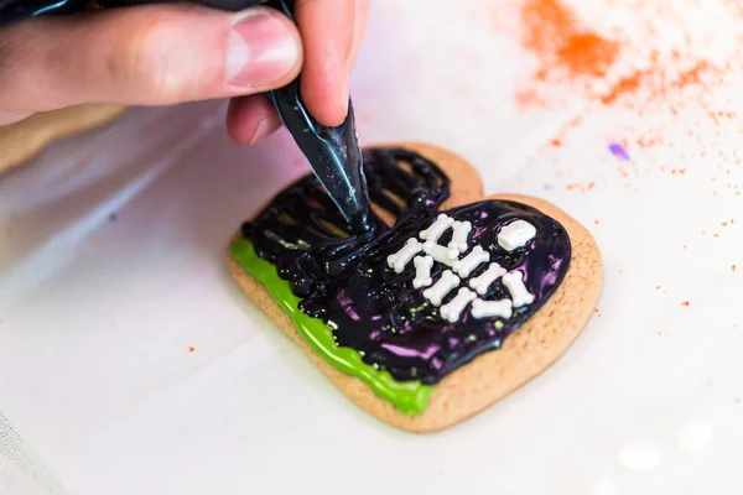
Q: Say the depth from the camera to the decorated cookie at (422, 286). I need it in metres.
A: 0.243 metres
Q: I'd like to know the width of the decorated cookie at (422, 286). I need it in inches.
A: 3.1 inches
